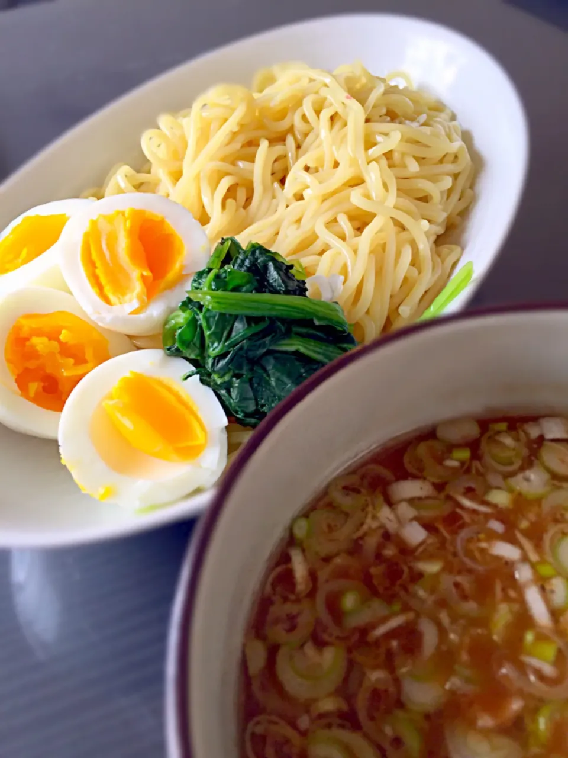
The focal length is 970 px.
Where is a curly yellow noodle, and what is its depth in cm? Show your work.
Position in the image: (320, 180)
Edges: (145, 132), (457, 222)
Apparent size = √((457 − 145)² + (222 − 132)²) = 325 px
Real size ≈ 10.8 cm
Depth = focal length × real size ÷ apparent size = 970 × 10.8 ÷ 325 = 32.2 cm
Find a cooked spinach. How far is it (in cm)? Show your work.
Position in the image: (254, 330)
Edges: (191, 287), (316, 371)
Apparent size = √((316 − 191)² + (371 − 287)²) = 151 px
Real size ≈ 4.2 cm
Depth = focal length × real size ÷ apparent size = 970 × 4.2 ÷ 151 = 27.0 cm
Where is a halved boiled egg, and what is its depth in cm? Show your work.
Position in the image: (142, 431)
Edges: (59, 430), (226, 433)
Apparent size = √((226 − 59)² + (433 − 430)²) = 167 px
Real size ≈ 4.5 cm
Depth = focal length × real size ÷ apparent size = 970 × 4.5 ÷ 167 = 26.1 cm
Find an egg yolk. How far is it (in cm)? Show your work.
Position in the image: (52, 355)
Edges: (15, 381), (94, 327)
Apparent size = √((94 − 15)² + (381 − 327)²) = 96 px
Real size ≈ 2.8 cm
Depth = focal length × real size ÷ apparent size = 970 × 2.8 ÷ 96 = 28.3 cm
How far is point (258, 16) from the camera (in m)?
0.413
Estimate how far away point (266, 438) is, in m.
0.179
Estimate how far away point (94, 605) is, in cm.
25.0
